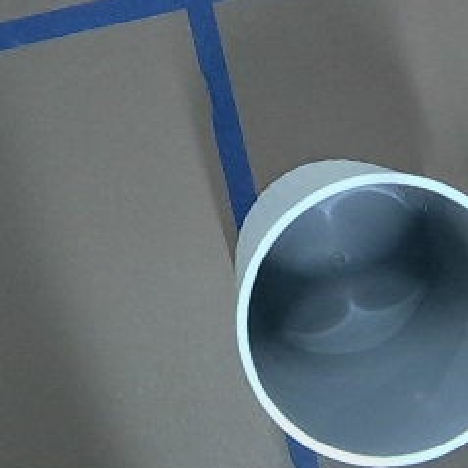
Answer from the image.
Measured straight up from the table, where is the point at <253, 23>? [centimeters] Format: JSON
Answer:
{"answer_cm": 0.0}
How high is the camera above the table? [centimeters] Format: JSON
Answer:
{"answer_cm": 34.1}
